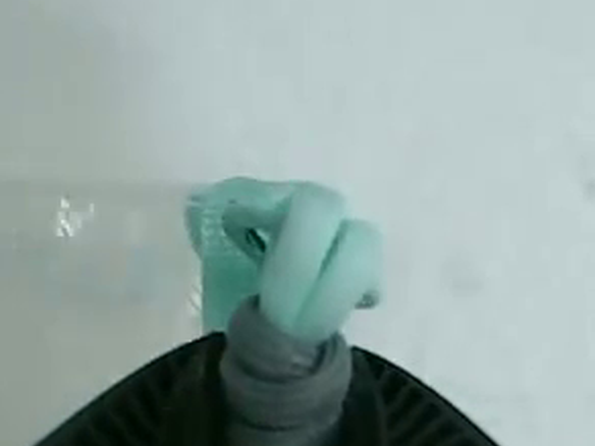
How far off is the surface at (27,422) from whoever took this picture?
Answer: 25.6cm
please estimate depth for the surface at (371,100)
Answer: 26.5cm
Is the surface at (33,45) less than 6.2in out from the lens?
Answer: No
